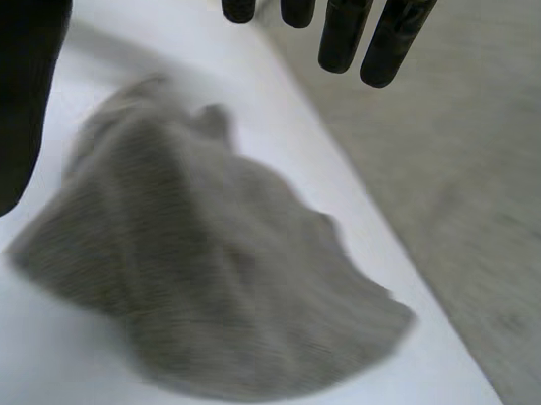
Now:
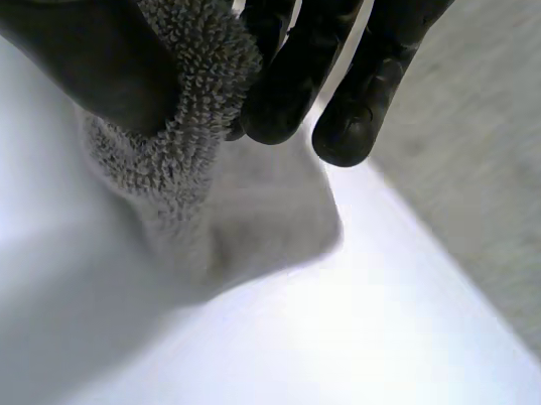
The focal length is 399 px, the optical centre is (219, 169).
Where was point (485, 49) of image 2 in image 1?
out of view
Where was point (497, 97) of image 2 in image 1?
out of view
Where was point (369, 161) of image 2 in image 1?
[450, 326]
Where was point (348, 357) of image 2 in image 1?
out of view
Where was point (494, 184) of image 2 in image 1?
out of view
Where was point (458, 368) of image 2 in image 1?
out of view
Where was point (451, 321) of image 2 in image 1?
out of view
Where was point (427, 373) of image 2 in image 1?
out of view
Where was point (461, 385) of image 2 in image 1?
out of view
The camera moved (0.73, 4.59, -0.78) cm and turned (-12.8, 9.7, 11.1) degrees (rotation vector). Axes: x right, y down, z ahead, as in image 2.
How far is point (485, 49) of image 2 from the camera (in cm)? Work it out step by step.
Same point in image 1: out of view, so can't triangulate
Depth ~ 55.3 cm
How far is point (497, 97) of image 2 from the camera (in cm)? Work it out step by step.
Same point in image 1: out of view, so can't triangulate
Depth ~ 55.4 cm
